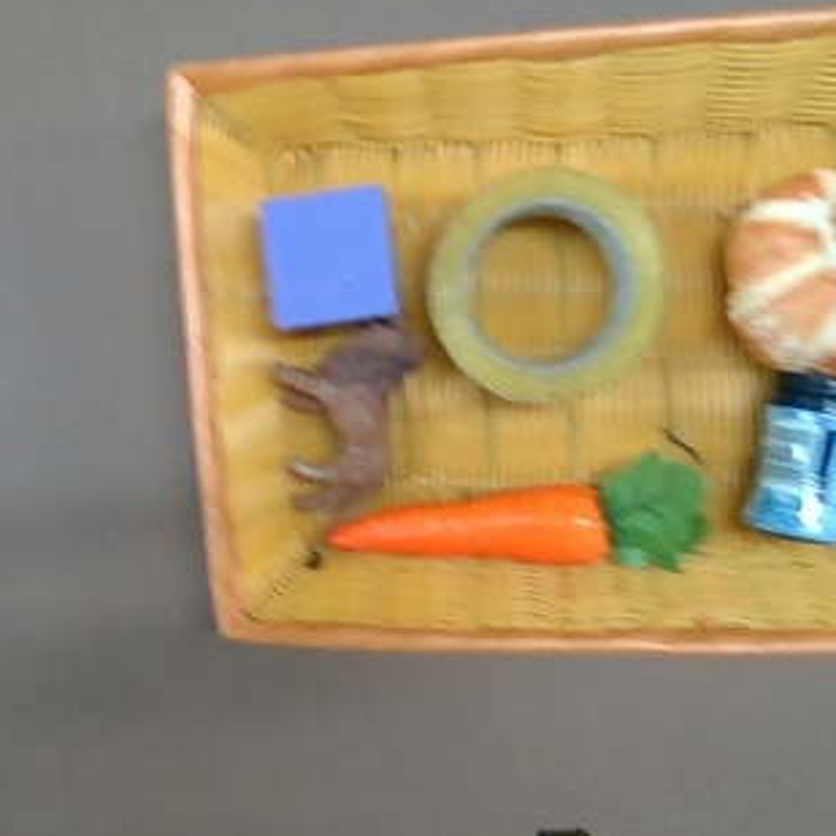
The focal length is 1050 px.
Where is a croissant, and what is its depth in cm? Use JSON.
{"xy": [810, 309], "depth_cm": 48.2}
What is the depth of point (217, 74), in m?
0.490
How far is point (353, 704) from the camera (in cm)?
58.3
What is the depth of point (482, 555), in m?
0.547
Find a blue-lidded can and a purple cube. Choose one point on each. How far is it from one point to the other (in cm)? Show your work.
Blue-lidded can: at (821, 418), depth ≈ 48.8 cm
Purple cube: at (328, 236), depth ≈ 49.3 cm
Difference in the image plane ≈ 24.6 cm
Depth difference = 49.3 - 48.8 = 0.5 cm
Distance = √(difference in the image plane² + depth difference²) = √(24.6² + 0.5²) = 24.6 cm
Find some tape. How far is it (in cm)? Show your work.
Pixel: (574, 196)
Edges: (428, 285), (664, 285)
Size in pixels = 664 - 428 = 236 px
Real size ≈ 11.0 cm
Depth = focal length × real size / size in pixels = 1050 × 11.0 / 236 = 48.9 cm
